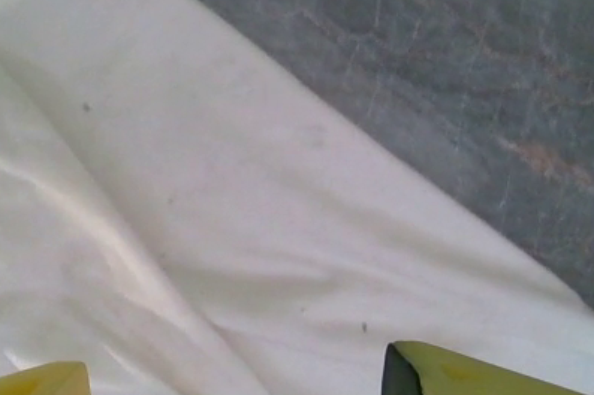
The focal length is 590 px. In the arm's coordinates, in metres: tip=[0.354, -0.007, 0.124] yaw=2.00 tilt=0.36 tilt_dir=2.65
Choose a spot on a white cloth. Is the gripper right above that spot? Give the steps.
White cloth: at (30, 162)
Where the gripper would land: (141, 185)
Offset right in the image ≈ -0.035 m
Offset up in the image ≈ 0.010 m
Image right, in the arm's axes = (cos(yaw), sin(yaw)) = (cos(2.00), sin(2.00)) = (-0.416, 0.909)
Image up, in the arm's axes = (-sin(yaw), cos(yaw)) = (-0.909, -0.416)
Move = offset right · image right + offset up · image up = -0.035 · (-0.416, 0.909) + 0.010 · (-0.909, -0.416) = (0.005, -0.036) m
Goal = tip + move = (0.354, -0.007) + (0.005, -0.036) = (0.359, -0.043) m
Length of the move = √(0.005² + (-0.036)²) = 0.036 m
Lined up (within 0.02 m)? 0.036 ≥ 0.02, so no
